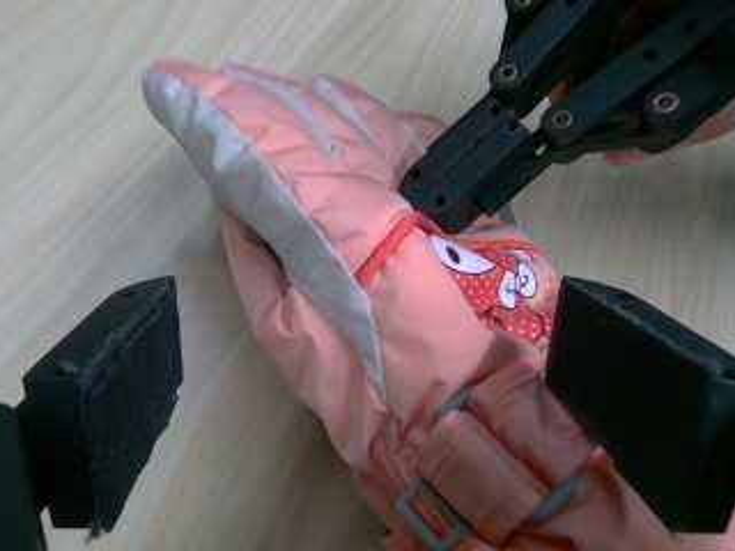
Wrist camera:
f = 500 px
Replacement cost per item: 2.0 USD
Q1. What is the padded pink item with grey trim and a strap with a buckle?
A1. A winter glove

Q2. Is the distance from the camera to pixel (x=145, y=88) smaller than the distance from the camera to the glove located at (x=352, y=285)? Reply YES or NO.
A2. NO.

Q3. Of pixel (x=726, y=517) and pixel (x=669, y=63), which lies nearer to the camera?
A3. Closer: pixel (x=726, y=517)

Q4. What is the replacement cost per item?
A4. 2.0 USD

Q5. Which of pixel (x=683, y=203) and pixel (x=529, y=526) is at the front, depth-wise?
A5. That's pixel (x=529, y=526).

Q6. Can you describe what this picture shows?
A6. A pink padded glove with grey trim and a red polka-dot cartoon design lies on a pale wood-grain surface, with black gripper jaws in the foreground and another black jointed gripper touching it.

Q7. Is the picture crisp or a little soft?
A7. The picture is a little soft and grainy, though the main shapes are still clear.

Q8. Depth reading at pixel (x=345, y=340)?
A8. I'd say 106 millimeters.

